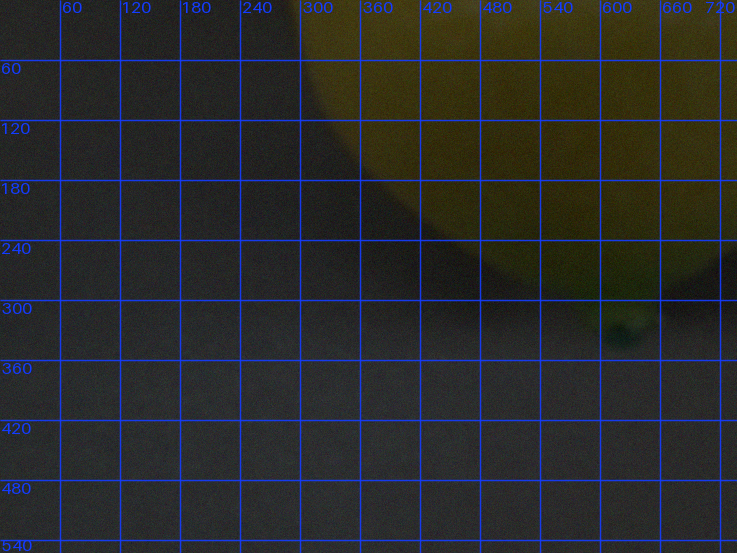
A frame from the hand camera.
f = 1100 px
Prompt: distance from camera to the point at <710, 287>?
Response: 0.136 m

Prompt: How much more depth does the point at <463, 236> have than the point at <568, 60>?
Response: 0.022 m

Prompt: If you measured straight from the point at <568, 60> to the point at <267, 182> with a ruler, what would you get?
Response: 0.062 m

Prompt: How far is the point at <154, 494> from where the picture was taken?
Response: 0.145 m

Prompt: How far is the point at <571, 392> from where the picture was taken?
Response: 0.138 m

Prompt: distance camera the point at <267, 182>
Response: 0.145 m

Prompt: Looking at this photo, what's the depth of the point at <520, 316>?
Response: 0.140 m

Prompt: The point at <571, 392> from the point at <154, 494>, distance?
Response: 0.055 m

